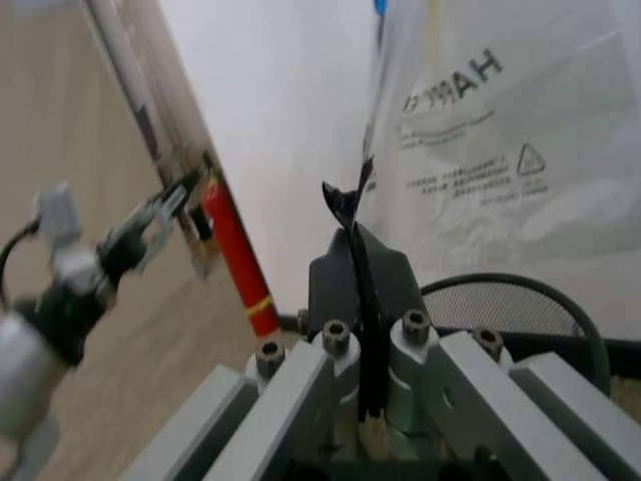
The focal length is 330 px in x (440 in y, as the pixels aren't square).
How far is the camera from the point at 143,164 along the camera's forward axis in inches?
83.97

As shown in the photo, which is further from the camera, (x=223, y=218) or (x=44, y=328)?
(x=223, y=218)

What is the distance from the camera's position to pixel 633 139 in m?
0.396

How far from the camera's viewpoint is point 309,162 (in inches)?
29.75

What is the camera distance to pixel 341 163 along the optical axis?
701 millimetres

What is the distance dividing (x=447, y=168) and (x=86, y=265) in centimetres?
52.3

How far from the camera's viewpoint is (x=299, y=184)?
804 mm

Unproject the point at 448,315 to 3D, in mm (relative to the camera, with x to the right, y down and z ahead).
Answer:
(272, 111, 663)

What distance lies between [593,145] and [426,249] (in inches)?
11.19

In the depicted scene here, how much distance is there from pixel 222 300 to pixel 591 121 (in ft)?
5.003

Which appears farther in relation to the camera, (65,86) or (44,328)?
(65,86)

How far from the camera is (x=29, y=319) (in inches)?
11.34

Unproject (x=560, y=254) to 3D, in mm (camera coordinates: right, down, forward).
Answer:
(377, 13, 493)

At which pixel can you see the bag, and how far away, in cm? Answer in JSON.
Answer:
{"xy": [500, 150], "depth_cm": 49.5}

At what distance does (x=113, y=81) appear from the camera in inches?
79.78

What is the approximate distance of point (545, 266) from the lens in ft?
1.680

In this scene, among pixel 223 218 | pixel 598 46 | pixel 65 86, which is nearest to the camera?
pixel 598 46

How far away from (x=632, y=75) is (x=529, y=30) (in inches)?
4.71
